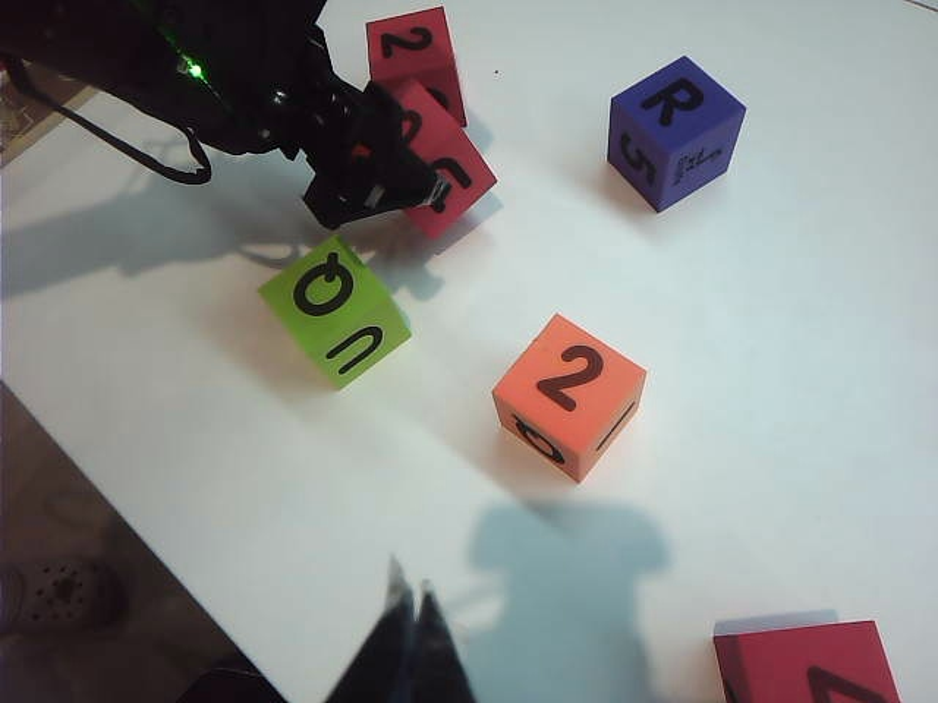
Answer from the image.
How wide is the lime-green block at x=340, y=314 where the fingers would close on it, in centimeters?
4.9cm
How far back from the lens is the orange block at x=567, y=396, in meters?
0.299m
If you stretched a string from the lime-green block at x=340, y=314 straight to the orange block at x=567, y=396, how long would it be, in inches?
4.7in
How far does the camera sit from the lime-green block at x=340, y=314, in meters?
0.332m
